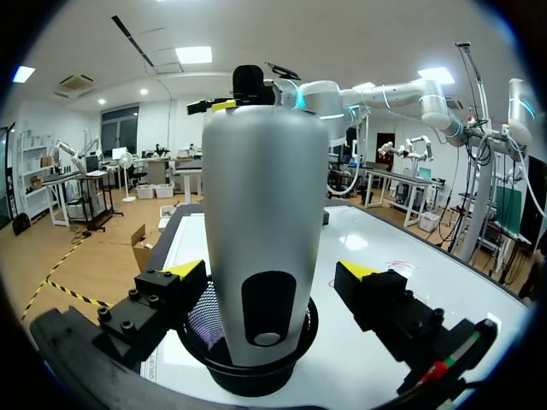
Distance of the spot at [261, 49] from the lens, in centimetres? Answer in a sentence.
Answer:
From the lens, the spot at [261, 49] is about 216.6 centimetres away.
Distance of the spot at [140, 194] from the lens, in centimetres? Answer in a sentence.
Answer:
From the lens, the spot at [140, 194] is about 293.1 centimetres away.
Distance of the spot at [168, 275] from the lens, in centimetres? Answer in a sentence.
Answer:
From the lens, the spot at [168, 275] is about 7.0 centimetres away.
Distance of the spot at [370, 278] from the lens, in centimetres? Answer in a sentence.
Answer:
From the lens, the spot at [370, 278] is about 7.3 centimetres away.
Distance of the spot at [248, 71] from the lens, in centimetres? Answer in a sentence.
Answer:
From the lens, the spot at [248, 71] is about 30.0 centimetres away.
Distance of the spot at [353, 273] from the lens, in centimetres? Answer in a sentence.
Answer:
From the lens, the spot at [353, 273] is about 8.5 centimetres away.
